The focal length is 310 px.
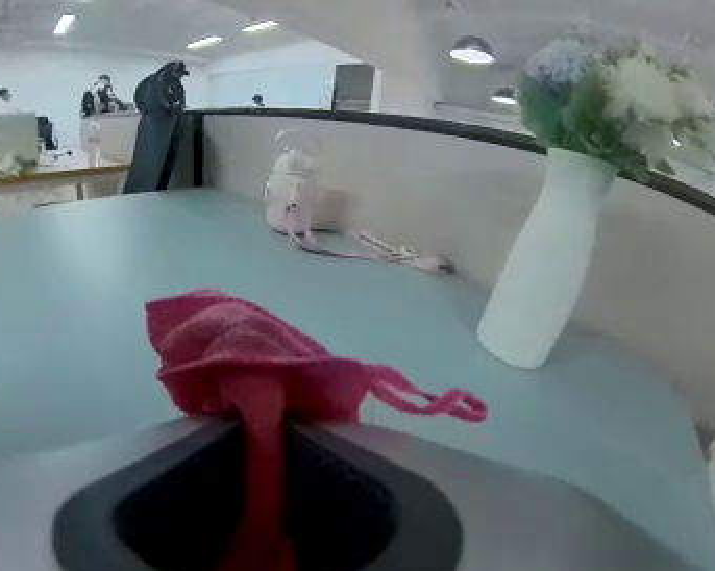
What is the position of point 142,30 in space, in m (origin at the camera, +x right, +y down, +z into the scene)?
(-2.965, -3.863, 3.037)

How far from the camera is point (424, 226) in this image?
0.596 metres

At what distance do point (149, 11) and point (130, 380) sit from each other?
543.0 centimetres

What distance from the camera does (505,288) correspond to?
14.67 inches

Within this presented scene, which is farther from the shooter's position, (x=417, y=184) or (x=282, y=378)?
(x=417, y=184)

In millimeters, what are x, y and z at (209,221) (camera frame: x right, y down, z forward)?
(-302, -132, 588)

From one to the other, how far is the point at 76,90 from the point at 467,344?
581.7 centimetres

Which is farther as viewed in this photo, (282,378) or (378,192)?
(378,192)

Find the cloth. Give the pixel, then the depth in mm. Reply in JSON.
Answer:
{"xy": [230, 346], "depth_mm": 106}

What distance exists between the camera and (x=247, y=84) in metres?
4.588

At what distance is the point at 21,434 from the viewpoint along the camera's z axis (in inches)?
5.04

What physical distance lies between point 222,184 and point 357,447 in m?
0.951

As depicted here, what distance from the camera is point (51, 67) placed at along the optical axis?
8.177ft

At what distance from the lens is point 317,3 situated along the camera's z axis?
273.0 cm

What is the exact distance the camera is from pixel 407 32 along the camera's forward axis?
3.962m

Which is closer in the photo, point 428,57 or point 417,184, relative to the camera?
point 417,184

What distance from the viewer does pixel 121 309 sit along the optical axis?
28.1cm

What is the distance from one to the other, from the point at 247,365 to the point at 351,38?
15.096 feet
